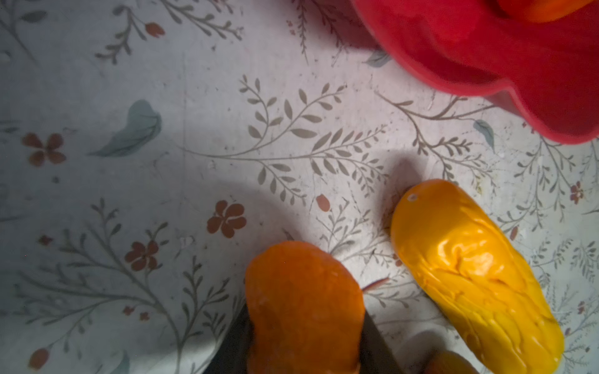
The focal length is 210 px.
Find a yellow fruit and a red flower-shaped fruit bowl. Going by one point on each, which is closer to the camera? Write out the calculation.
Yellow fruit: pixel (466, 266), depth ≈ 8.9 cm
Red flower-shaped fruit bowl: pixel (473, 52), depth ≈ 12.0 cm
Depths: 8.9 < 12.0
Closer to the camera: yellow fruit
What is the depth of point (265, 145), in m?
0.099
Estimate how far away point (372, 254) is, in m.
0.122
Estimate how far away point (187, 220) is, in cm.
9.2
